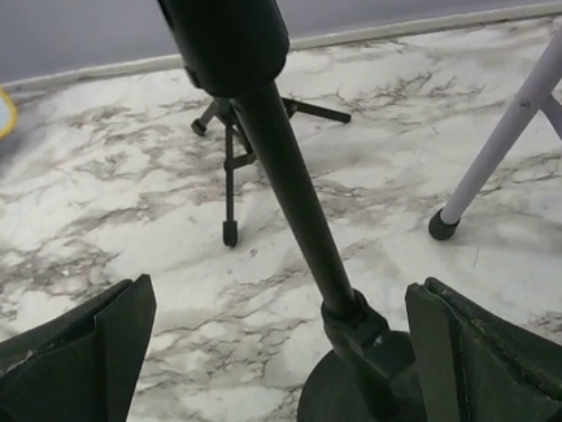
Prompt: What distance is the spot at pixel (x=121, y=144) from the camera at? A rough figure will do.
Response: 23 in

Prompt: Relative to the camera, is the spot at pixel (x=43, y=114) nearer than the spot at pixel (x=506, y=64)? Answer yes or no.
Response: No

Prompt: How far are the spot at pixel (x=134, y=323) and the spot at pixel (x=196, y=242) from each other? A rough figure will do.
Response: 13 in

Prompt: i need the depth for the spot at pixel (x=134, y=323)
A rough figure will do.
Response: 5 in

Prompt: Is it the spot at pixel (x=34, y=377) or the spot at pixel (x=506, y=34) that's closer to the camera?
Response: The spot at pixel (x=34, y=377)

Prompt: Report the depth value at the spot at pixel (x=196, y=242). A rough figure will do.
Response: 18 in

